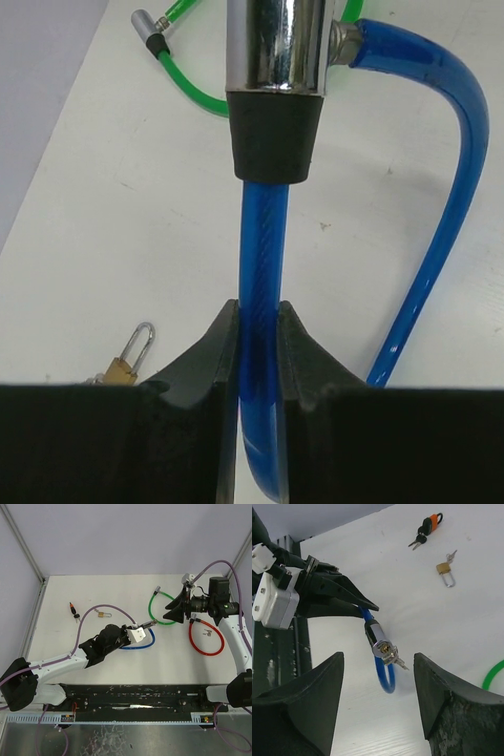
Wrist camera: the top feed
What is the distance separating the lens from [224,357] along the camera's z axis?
0.091 metres

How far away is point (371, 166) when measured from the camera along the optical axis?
292mm

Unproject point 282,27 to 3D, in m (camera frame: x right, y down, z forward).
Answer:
(0.006, -0.046, 0.084)

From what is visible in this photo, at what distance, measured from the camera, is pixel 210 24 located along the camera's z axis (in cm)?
41.9

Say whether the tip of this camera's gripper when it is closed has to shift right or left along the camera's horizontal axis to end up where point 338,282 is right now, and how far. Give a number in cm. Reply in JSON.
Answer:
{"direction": "right", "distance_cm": 6.0}

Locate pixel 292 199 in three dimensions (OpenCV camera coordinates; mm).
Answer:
(32, -42, 324)

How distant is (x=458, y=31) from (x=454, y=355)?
0.219 m

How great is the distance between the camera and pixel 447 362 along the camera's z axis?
24.1 centimetres

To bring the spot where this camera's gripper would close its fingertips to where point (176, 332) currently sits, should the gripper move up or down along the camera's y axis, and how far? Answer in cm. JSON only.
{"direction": "down", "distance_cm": 5.1}

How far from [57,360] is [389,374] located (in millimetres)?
368

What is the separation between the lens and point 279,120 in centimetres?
9.2

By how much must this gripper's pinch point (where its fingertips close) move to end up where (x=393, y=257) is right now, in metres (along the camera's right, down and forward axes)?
(0.093, -0.017, 0.122)

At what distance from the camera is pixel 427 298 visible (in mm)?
254

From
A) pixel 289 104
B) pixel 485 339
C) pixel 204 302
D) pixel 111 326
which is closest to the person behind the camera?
pixel 289 104

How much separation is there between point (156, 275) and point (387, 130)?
0.790 feet

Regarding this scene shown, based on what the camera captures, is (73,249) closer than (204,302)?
No

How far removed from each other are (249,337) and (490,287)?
18.5cm

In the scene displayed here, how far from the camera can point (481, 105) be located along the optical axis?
151mm

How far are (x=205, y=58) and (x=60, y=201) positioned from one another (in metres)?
0.252

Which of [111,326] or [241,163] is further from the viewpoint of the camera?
[111,326]

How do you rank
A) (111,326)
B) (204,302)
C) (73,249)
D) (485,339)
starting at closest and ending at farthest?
(485,339) → (204,302) → (111,326) → (73,249)

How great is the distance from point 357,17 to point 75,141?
0.370 meters

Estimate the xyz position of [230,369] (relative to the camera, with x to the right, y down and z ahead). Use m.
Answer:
(-0.005, 0.025, 0.086)

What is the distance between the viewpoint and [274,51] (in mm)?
86

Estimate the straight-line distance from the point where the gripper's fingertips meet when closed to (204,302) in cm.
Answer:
21.2

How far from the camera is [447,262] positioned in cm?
25.1

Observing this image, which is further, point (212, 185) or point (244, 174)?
point (212, 185)
